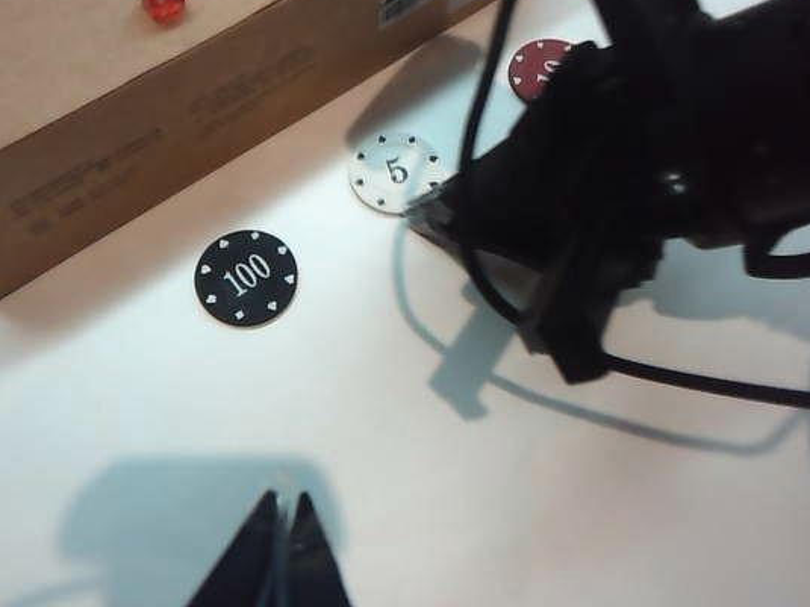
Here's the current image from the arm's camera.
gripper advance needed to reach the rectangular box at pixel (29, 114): 0.136 m
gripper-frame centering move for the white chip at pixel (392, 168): 0.025 m to the right / 0.029 m down
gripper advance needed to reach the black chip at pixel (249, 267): 0.158 m
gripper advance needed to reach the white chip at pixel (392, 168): 0.196 m
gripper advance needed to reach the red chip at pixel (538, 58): 0.242 m
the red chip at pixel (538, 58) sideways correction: 0.090 m to the right
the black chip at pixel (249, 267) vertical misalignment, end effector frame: 0.053 m down
